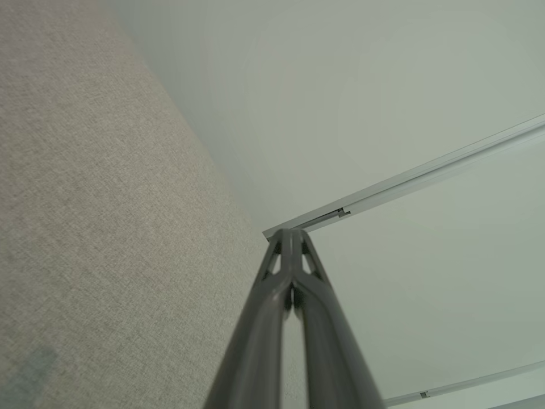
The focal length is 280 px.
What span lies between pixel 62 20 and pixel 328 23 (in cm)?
47.4

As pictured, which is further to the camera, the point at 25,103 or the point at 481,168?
the point at 481,168

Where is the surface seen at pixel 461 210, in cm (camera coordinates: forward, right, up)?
(74.3, 53.6, -1.6)

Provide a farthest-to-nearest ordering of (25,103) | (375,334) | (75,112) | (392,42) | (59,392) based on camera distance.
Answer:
(375,334), (392,42), (75,112), (25,103), (59,392)

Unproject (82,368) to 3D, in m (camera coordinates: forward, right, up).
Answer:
(0.154, -0.105, -0.090)

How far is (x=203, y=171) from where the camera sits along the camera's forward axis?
39.0cm

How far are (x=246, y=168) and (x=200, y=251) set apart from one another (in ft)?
1.53

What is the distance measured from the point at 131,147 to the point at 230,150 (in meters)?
0.45

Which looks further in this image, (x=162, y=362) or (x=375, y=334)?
(x=375, y=334)

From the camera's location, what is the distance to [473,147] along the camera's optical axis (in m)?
0.65

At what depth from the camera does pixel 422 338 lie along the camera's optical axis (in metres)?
0.99

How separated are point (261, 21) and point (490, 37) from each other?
47.6cm

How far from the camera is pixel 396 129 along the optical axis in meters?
0.66

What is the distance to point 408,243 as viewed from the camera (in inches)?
31.80

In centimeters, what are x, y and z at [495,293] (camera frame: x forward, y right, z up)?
(86.5, 76.7, -30.7)

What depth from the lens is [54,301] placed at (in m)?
0.16

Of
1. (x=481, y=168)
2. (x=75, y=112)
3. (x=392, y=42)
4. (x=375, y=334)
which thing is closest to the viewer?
(x=75, y=112)

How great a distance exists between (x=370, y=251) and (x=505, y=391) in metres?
0.95

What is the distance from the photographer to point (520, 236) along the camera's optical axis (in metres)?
0.76

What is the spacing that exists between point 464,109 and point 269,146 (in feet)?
1.53

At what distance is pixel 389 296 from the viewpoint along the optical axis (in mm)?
906

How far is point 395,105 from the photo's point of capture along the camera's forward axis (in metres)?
0.63

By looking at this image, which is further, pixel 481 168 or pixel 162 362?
pixel 481 168
